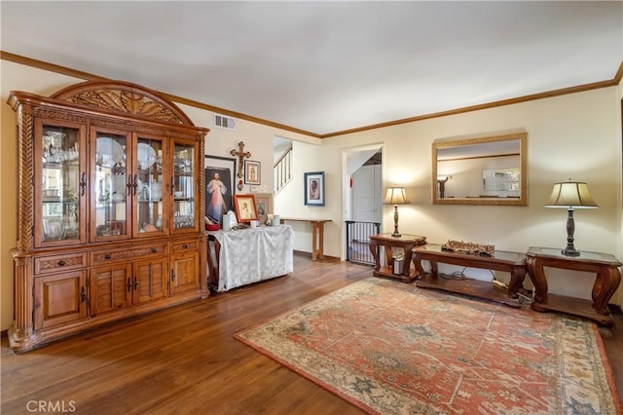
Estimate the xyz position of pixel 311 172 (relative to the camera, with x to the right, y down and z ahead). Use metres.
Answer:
(-0.01, -0.75, 6.32)

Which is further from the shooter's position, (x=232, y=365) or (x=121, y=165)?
(x=121, y=165)

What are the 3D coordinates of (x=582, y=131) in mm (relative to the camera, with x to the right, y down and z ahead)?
(3220, -908, 3477)

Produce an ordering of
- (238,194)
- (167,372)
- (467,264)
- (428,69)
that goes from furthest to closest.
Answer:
(238,194) → (467,264) → (428,69) → (167,372)

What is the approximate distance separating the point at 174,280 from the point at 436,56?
3.61 metres

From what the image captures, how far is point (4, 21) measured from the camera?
86.4 inches

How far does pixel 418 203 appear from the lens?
4.80m

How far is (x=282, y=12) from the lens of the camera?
6.78 ft

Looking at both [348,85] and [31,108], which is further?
[348,85]

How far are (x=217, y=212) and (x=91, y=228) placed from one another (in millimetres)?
1635

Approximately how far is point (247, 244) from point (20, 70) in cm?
290

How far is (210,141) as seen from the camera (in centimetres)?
420

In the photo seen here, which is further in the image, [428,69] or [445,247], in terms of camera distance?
[445,247]

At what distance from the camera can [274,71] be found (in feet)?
9.99

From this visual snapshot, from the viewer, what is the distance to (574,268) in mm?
3031

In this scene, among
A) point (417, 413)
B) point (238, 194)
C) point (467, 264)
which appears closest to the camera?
point (417, 413)

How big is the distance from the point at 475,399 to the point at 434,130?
12.4 ft

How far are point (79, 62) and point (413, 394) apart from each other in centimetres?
402

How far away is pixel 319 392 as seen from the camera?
192 cm

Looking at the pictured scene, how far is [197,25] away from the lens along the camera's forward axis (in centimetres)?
225

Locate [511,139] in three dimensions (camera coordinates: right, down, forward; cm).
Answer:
(267, -90, 391)

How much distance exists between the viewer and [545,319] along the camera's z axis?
119 inches

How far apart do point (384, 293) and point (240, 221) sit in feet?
7.59
